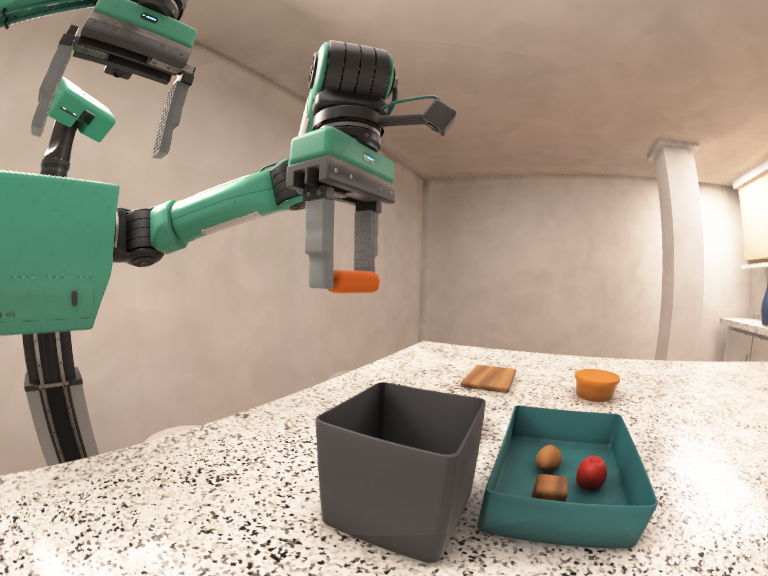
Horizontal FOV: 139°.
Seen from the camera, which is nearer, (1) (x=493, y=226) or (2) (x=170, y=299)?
(2) (x=170, y=299)

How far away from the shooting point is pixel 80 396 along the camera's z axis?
0.509m

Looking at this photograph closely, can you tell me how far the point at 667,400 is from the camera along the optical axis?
487mm

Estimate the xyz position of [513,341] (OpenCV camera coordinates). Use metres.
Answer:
(1.676, 0.692, 3.812)

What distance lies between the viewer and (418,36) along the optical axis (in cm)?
142.8

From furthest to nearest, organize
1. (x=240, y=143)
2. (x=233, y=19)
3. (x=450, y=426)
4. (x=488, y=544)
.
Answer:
1. (x=240, y=143)
2. (x=233, y=19)
3. (x=450, y=426)
4. (x=488, y=544)

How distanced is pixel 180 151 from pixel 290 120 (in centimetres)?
97.8

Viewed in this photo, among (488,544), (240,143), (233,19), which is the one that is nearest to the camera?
(488,544)

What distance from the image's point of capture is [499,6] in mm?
1083

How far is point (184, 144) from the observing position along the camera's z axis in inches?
55.50

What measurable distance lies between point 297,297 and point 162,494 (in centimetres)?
214.1

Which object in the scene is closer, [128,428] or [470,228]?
[128,428]

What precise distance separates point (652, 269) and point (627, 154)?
1.457 metres

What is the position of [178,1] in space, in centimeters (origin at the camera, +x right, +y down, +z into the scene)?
(-19.1, -26.6, 16.0)

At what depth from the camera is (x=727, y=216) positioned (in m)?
2.244

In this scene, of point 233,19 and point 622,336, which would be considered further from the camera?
point 622,336

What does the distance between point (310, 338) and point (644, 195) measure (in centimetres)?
419.4

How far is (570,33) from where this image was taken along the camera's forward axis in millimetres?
1140

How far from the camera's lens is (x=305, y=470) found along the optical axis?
0.358 m

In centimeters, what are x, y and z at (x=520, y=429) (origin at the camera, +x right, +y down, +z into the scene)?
(22.2, 23.0, 44.4)

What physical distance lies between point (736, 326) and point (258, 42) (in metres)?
5.070

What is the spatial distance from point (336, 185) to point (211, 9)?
184.4cm

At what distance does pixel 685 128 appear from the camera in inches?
62.57
